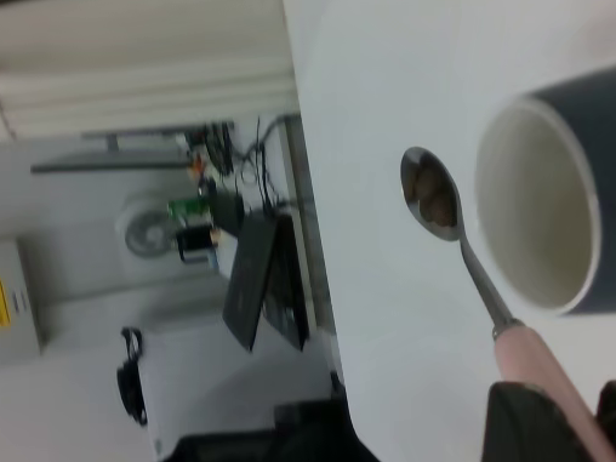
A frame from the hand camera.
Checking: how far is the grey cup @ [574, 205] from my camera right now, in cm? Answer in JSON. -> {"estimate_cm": 27.6}
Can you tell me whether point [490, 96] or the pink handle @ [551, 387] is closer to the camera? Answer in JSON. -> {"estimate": "pink handle @ [551, 387]"}
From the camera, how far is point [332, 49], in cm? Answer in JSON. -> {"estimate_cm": 70.5}
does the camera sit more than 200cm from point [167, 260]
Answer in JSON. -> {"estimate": true}
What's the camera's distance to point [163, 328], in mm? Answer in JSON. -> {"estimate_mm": 2872}
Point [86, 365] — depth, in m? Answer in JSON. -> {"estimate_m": 2.965}
